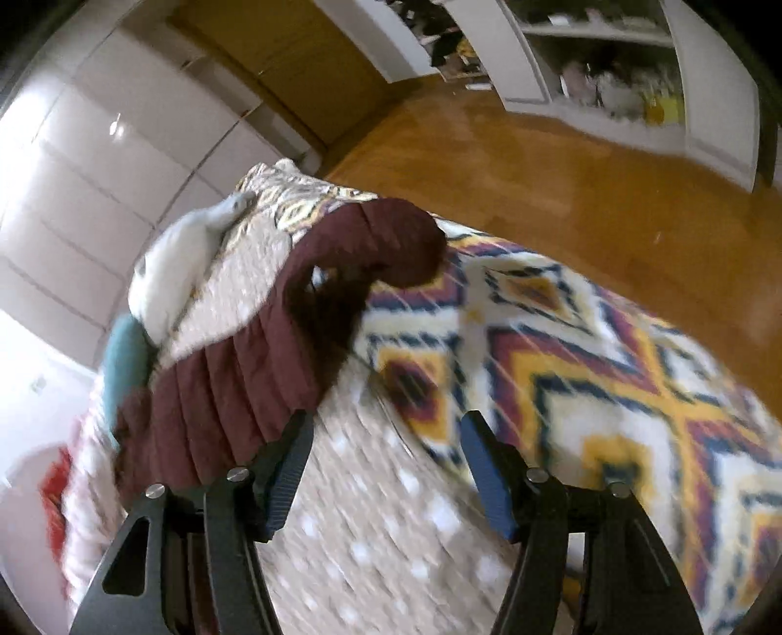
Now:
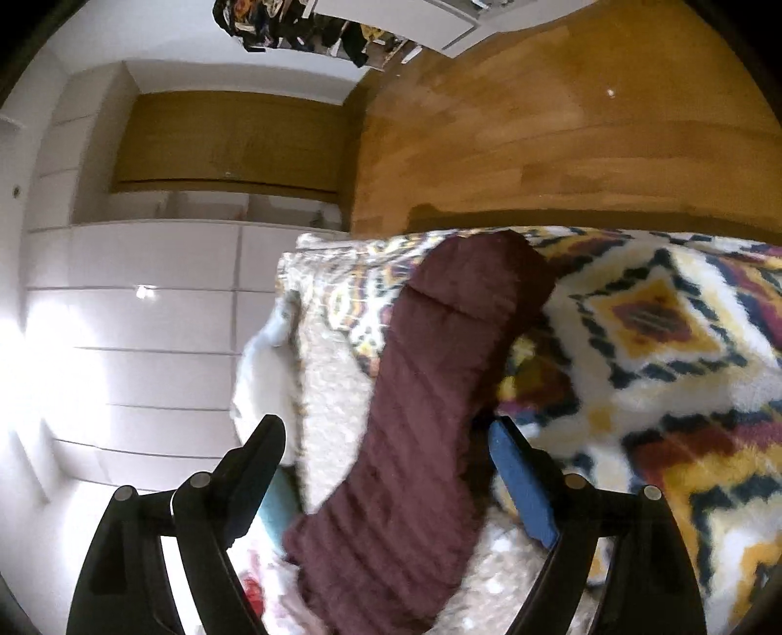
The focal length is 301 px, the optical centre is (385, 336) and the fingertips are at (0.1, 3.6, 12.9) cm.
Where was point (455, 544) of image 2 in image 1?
[303, 392]
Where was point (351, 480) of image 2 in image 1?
[235, 338]
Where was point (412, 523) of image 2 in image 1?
[276, 374]
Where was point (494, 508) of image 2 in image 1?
[354, 362]
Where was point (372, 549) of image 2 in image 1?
[226, 399]
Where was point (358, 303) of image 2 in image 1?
[314, 215]
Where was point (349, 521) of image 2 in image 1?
[217, 370]
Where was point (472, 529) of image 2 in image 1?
[323, 379]
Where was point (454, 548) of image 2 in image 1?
[301, 396]
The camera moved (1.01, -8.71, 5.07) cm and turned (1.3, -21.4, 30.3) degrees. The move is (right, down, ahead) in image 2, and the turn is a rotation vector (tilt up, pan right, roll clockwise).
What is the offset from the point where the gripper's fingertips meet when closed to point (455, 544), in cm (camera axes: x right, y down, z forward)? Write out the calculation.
Same point in image 1: (303, 392)
Lens distortion: too large to triangulate
Estimated depth ≈ 14.5 cm
Right of the camera ≈ 4.2 cm
Down from the camera ≈ 12.5 cm
Offset = (right, down, depth) − fingertips = (4.2, 12.5, 14.5) − (0.1, 3.6, 12.9) = (4.1, 8.9, 1.6) cm
Is that point where the fingertips would close? no
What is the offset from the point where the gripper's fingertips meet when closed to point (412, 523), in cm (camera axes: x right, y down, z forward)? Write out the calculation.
Same point in image 1: (276, 374)
Lens distortion: too large to triangulate
Estimated depth ≈ 17.6 cm
Right of the camera ≈ 1.8 cm
Down from the camera ≈ 12.8 cm
Offset = (right, down, depth) − fingertips = (1.8, 12.8, 17.6) − (0.1, 3.6, 12.9) = (1.7, 9.2, 4.7) cm
Is that point where the fingertips would close? no
